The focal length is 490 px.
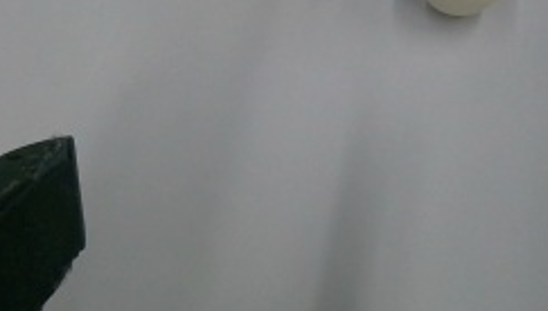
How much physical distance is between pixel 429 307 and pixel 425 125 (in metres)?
0.076

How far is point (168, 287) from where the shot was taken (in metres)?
0.201

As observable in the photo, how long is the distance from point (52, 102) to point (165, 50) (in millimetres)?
61

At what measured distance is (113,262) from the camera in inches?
8.15

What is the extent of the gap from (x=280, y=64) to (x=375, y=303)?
0.380 ft

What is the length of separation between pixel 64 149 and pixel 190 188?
0.140 metres

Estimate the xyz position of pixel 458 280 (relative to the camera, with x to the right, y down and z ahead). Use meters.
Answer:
(0.071, 0.048, 0.190)

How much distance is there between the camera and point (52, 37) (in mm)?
257

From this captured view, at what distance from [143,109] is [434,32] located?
0.145 meters

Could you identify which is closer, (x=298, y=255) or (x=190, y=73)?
(x=298, y=255)

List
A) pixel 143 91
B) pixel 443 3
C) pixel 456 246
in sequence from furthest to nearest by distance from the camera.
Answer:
1. pixel 143 91
2. pixel 443 3
3. pixel 456 246

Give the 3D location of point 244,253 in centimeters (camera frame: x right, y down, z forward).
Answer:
(-1.2, 4.0, 20.3)

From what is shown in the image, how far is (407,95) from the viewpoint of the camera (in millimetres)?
222

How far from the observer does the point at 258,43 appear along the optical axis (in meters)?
0.242

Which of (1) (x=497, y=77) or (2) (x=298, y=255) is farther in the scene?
(1) (x=497, y=77)

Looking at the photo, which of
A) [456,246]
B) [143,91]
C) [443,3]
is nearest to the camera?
[456,246]

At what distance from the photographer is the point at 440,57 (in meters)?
0.227

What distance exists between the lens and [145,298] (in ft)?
0.656

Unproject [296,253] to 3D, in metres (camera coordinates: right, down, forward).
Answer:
(0.009, 0.039, 0.200)

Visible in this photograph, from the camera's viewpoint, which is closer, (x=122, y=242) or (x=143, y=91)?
(x=122, y=242)

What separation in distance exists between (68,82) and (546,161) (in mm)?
225

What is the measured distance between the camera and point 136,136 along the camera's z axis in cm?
22.9

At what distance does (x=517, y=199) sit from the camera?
199 mm
